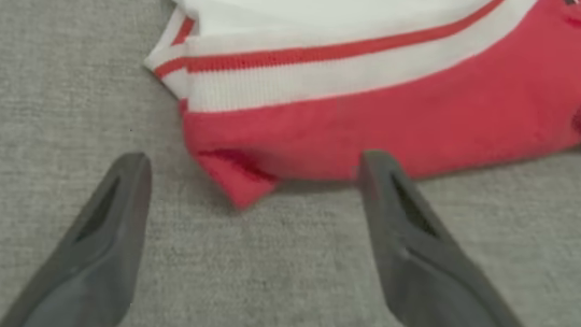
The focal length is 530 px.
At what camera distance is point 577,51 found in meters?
0.184

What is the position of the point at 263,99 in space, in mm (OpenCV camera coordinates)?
(-6, -15, 119)

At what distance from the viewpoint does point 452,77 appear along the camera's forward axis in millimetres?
146

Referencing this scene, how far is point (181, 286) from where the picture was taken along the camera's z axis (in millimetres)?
115

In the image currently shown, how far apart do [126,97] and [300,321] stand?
7.2 cm

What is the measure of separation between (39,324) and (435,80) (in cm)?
11.3

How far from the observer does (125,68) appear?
143mm

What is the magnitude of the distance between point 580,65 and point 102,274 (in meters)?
0.169

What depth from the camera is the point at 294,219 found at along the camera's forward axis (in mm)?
133

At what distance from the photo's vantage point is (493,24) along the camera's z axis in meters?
0.160

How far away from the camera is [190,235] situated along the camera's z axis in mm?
122

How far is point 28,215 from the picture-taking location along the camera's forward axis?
11.2 centimetres

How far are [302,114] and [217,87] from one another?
0.021 metres

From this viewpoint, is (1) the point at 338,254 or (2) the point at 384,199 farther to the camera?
(1) the point at 338,254

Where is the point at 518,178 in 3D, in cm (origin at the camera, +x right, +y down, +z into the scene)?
(7.2, 0.4, 16.9)

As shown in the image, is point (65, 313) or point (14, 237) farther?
point (14, 237)

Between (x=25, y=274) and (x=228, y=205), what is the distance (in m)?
0.047

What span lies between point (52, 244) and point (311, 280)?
0.058m

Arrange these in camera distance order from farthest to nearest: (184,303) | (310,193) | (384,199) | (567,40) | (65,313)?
(567,40) > (310,193) > (184,303) > (384,199) > (65,313)

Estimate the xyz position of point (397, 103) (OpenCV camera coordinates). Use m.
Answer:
(0.028, -0.016, 0.137)

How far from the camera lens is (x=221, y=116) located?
0.116m

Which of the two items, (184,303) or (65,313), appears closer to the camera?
(65,313)

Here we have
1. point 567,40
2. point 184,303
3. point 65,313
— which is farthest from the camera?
point 567,40
